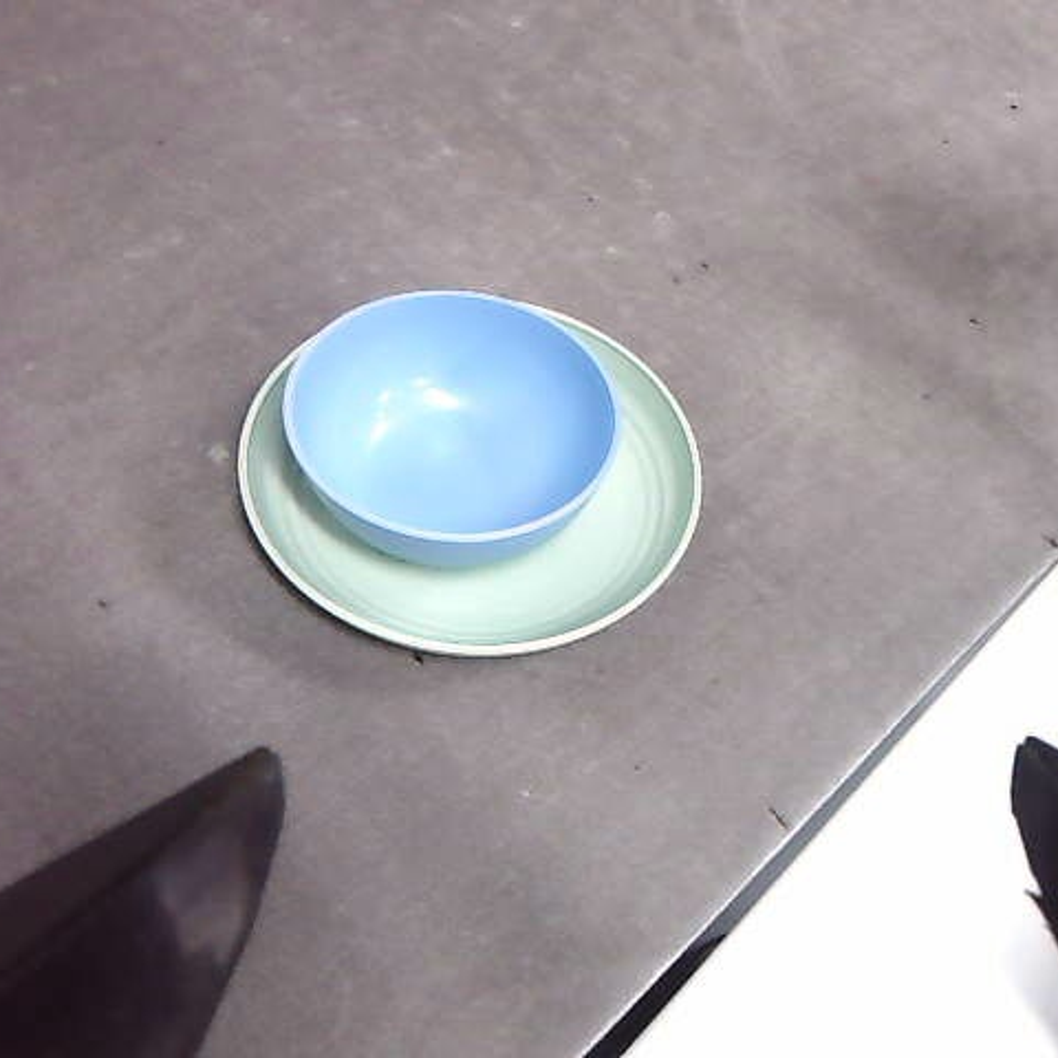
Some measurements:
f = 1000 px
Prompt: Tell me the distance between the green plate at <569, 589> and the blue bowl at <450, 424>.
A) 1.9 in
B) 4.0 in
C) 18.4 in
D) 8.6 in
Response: B)

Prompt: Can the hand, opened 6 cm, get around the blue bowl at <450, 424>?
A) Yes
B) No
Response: B)

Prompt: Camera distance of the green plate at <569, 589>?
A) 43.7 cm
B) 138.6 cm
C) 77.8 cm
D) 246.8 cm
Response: A)

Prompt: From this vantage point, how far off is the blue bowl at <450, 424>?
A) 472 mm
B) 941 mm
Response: A)

